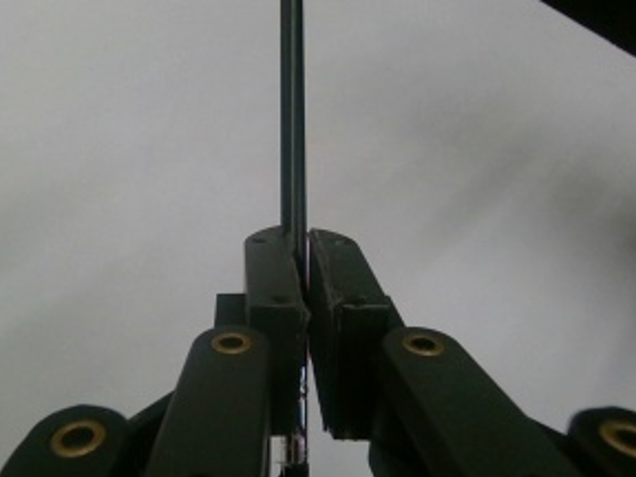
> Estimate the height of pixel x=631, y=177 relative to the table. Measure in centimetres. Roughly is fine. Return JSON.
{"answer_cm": 0}
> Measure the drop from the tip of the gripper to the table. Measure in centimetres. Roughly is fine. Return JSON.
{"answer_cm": 7}
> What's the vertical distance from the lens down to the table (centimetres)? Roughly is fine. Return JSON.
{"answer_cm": 17}
